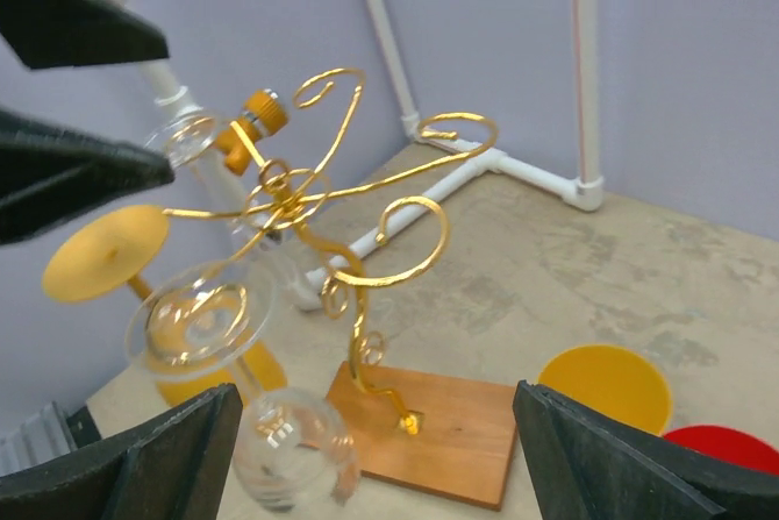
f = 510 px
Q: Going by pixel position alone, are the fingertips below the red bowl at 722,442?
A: no
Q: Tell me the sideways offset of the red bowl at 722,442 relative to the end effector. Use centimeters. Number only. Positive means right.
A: 20.0
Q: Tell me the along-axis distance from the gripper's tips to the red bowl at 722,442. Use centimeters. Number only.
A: 5.2
